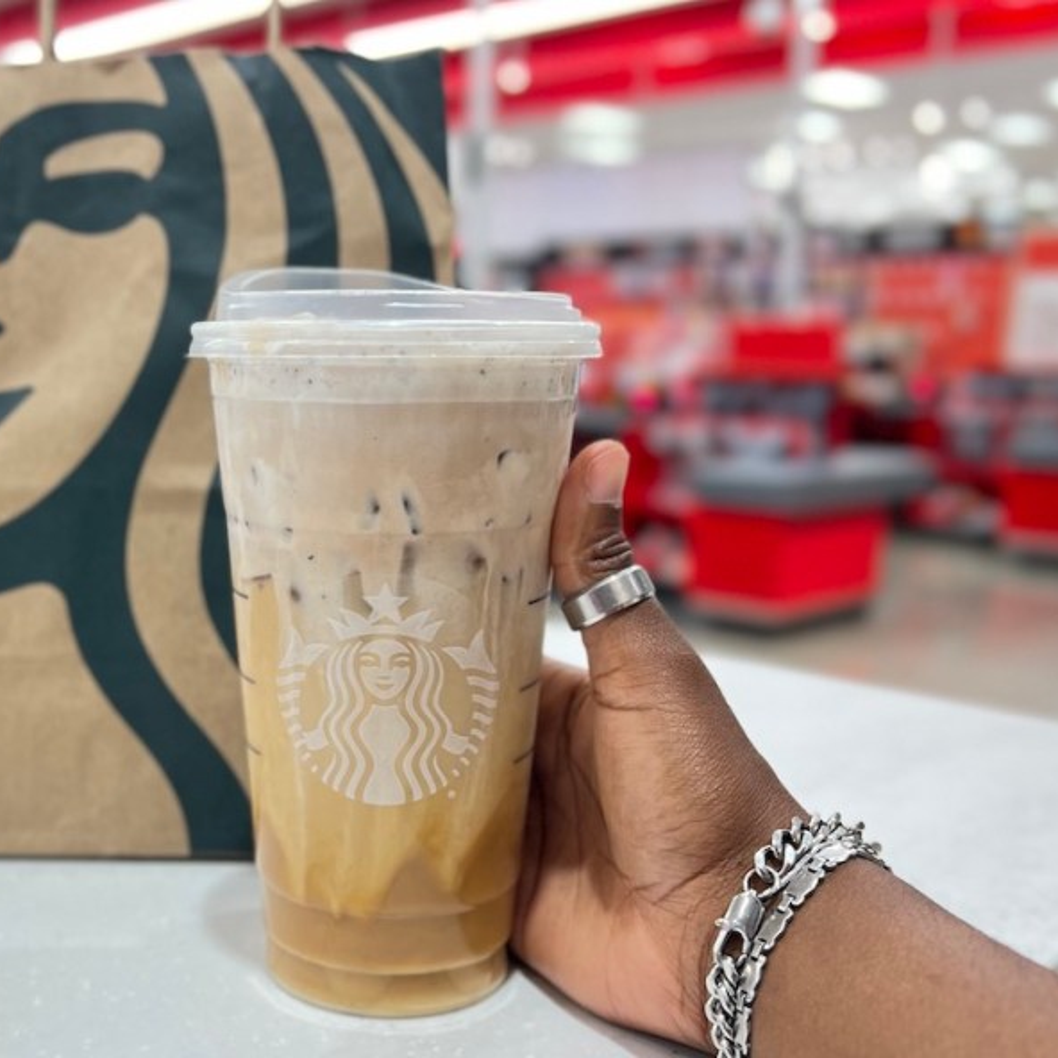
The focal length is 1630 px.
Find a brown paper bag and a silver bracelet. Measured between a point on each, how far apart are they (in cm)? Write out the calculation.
Brown paper bag: pixel (67, 426), depth ≈ 50.2 cm
Silver bracelet: pixel (771, 917), depth ≈ 39.4 cm
Offset across the image ≈ 22.5 cm
Depth offset = 50.2 − 39.4 = 10.8 cm
Straight-line distance = √(offset across the image² + depth offset²) = √(22.5² + 10.8²) = 25.0 cm
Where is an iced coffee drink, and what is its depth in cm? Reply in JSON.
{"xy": [392, 610], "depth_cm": 39.4}
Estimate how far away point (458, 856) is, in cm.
41.4
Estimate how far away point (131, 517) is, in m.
0.506
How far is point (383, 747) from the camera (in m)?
0.402
